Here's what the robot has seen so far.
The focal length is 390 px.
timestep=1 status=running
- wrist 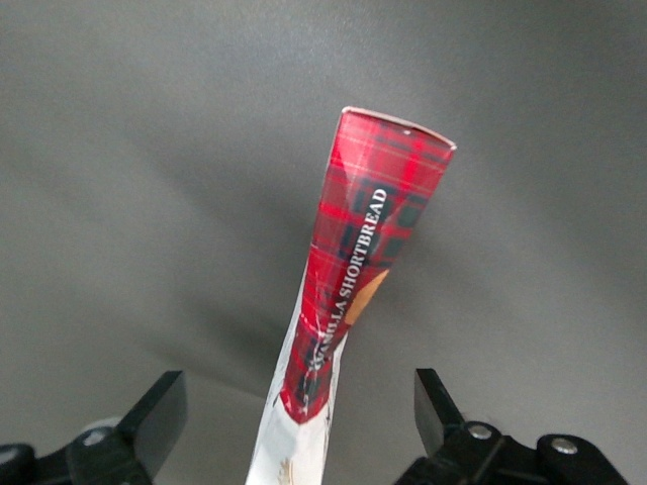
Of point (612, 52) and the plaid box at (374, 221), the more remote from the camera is point (612, 52).
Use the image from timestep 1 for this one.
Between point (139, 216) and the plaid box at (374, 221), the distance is 178mm.
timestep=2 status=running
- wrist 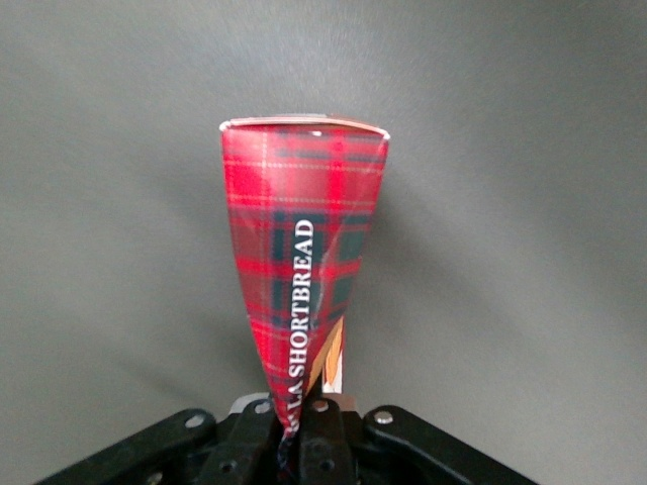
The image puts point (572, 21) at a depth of 197mm.
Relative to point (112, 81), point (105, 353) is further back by 47mm.
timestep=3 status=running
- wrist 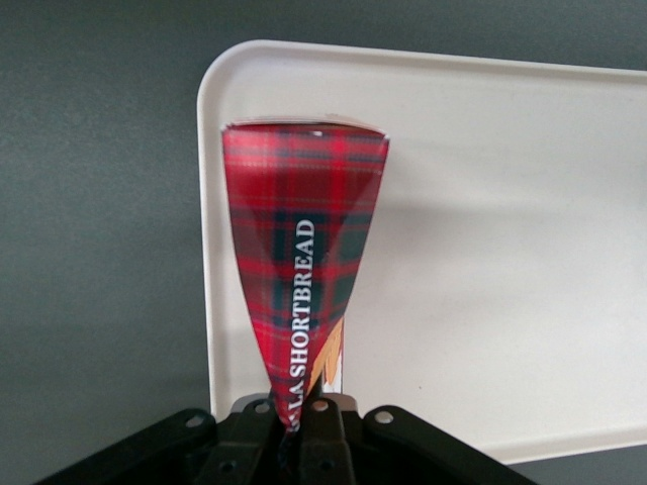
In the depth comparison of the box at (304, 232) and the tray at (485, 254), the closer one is the box.
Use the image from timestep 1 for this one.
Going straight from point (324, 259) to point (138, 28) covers 180mm.
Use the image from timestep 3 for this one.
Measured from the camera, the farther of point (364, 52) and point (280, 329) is point (364, 52).
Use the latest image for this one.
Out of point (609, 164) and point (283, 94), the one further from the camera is point (609, 164).
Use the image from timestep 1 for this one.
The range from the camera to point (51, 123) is 235mm.
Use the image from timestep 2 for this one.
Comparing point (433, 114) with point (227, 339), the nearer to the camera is point (433, 114).
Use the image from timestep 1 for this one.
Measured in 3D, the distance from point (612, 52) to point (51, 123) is 327mm.
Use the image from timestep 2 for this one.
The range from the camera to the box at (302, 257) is 98mm.
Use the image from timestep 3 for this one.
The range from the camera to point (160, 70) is 197mm.
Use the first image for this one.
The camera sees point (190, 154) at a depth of 239mm.
